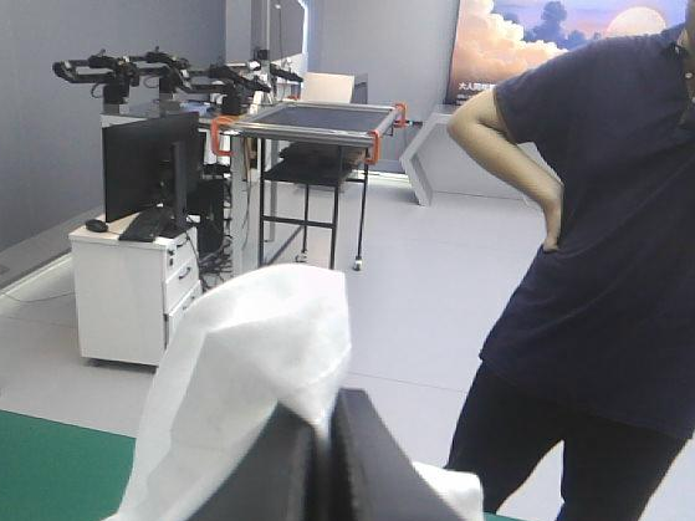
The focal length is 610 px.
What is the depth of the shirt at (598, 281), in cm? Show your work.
Physical size ≈ 66.5 cm
Opposite edges: (598, 41), (598, 414)
Apparent size = 414 - 41 = 373 px
Depth = focal length · physical size / apparent size = 610 · 66.5 / 373 = 108.8 cm
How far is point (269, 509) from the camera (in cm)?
7.7
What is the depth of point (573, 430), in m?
1.249
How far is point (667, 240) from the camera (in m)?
1.007
